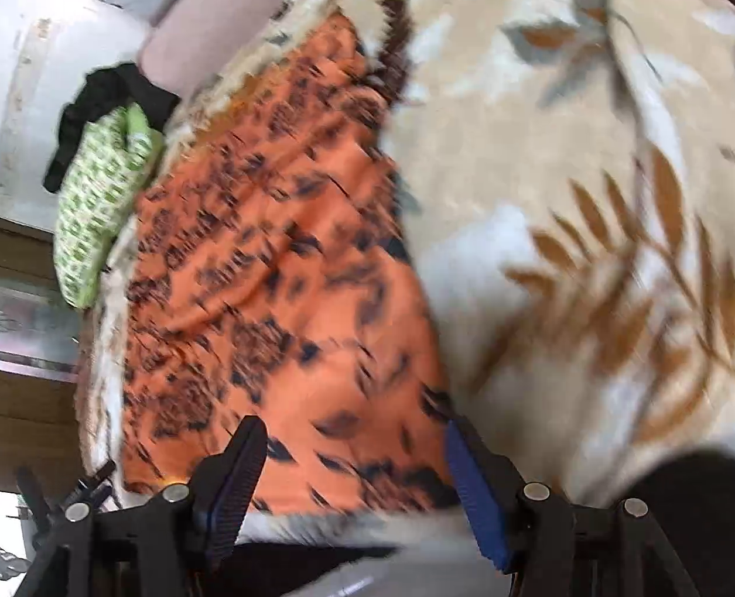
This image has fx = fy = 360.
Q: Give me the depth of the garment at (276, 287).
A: 0.259 m.
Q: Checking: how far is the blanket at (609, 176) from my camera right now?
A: 0.137 m.
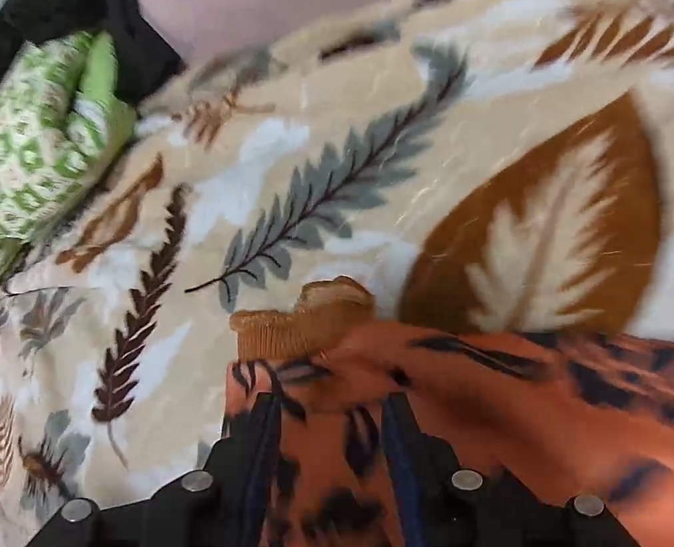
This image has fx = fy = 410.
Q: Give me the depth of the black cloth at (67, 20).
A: 0.371 m.
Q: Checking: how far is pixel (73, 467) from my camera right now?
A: 0.263 m.
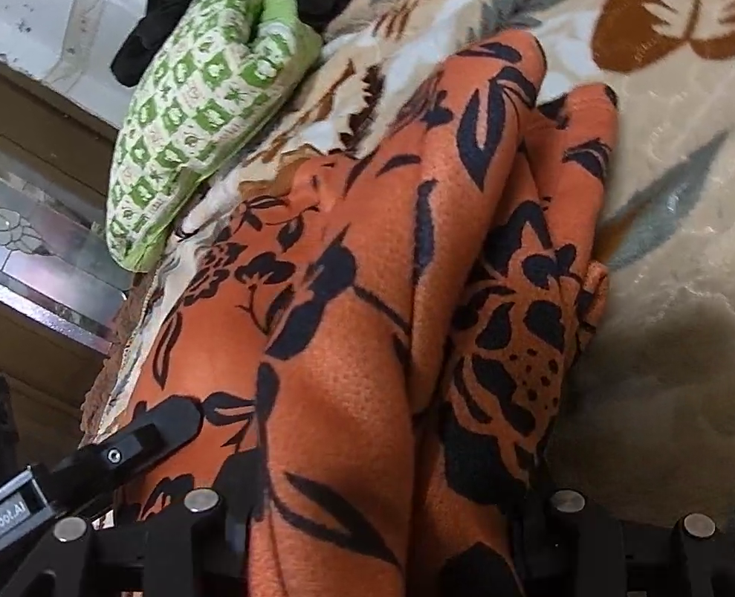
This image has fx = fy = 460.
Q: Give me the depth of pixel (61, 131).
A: 1.045 m.
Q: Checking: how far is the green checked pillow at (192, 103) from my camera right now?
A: 0.497 m.
